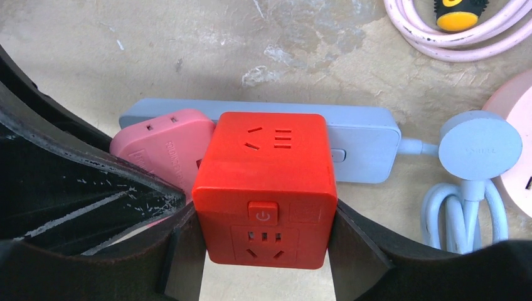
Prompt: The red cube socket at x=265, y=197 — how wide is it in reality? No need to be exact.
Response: 0.06 m.

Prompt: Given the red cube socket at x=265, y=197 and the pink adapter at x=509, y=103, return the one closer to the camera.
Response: The red cube socket.

